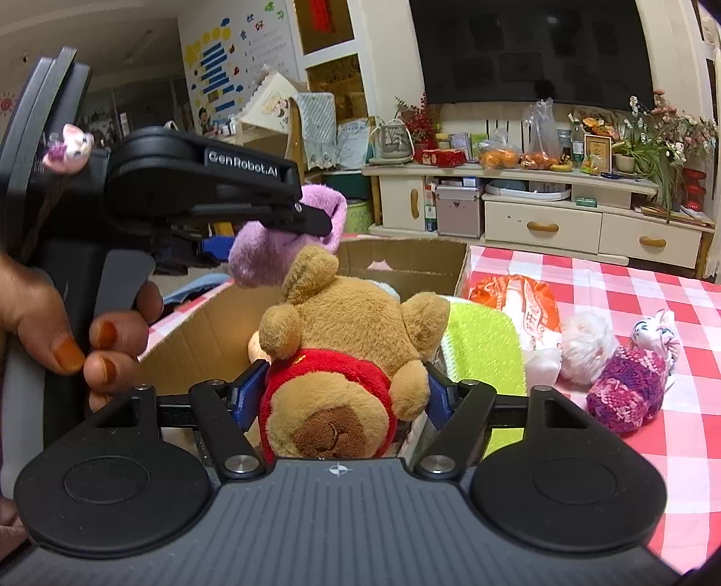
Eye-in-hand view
Input: The surface at (405, 13) — depth?
1) 1.297 m
2) 2.130 m
3) 3.499 m
Output: 1
Input: What distance is the surface at (571, 129) from the camera at?
1) 1.117 m
2) 0.651 m
3) 1.918 m
4) 0.379 m
Output: 1
Input: What depth would a depth sensor at the camera report for the surface at (506, 140)?
1) 1.256 m
2) 2.514 m
Output: 1
Input: the camera and the surface at (322, 254) less than 0.06 m apart?
1) Yes
2) No
Output: 2
Input: For the log: distance between the surface at (405, 13) and the surface at (104, 375)?
1) 1.929 m
2) 2.884 m
Output: 1
Input: depth of the surface at (149, 92)
1) 3.624 m
2) 2.023 m
Output: 1
